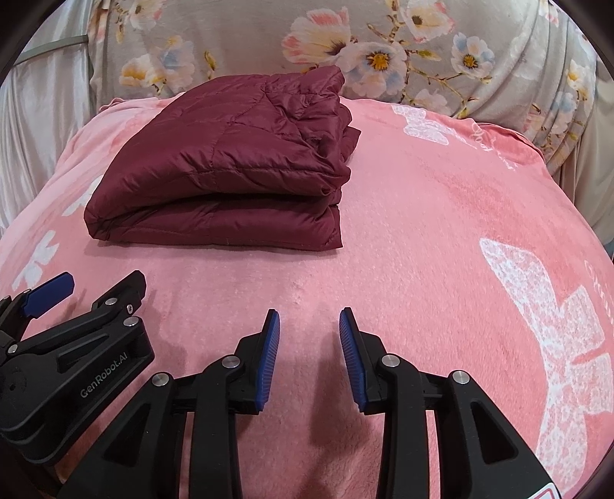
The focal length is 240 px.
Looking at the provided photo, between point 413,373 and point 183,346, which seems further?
point 183,346

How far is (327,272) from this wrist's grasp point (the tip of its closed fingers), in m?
0.046

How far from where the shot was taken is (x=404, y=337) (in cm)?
13.0

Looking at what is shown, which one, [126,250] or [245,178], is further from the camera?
[126,250]

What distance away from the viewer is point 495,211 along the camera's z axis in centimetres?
23.9

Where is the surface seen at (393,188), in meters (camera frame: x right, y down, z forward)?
(0.098, -0.080, 0.253)

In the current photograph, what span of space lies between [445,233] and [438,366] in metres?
0.134

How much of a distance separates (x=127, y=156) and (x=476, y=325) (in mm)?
306

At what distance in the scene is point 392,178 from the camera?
26.8cm

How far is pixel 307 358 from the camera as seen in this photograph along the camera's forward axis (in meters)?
0.121

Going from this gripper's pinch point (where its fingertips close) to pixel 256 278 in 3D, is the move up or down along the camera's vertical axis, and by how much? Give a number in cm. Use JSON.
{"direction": "up", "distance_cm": 2.3}

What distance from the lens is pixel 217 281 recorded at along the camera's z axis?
0.509ft

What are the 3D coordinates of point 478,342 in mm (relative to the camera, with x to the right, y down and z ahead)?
(116, 58, 124)

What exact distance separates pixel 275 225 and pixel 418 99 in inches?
28.47

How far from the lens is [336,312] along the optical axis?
14.3cm

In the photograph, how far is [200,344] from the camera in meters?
0.123

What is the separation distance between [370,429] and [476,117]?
869 mm

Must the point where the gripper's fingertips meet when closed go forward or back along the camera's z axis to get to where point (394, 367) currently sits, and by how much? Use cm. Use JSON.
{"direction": "back", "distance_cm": 5.9}

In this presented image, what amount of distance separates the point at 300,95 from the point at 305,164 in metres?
0.126

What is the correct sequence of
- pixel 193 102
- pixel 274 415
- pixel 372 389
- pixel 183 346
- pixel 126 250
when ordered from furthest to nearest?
pixel 193 102, pixel 126 250, pixel 183 346, pixel 274 415, pixel 372 389

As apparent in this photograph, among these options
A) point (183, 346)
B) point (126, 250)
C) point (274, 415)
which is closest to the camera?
point (274, 415)

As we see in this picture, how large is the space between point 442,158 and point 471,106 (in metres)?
0.452

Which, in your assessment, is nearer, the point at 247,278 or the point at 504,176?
the point at 247,278

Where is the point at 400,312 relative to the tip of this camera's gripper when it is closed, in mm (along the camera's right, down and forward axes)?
(58, -1, 14)

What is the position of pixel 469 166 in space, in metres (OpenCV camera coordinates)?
(0.293, -0.167, 0.338)

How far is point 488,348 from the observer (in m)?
0.120

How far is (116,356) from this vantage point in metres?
0.061
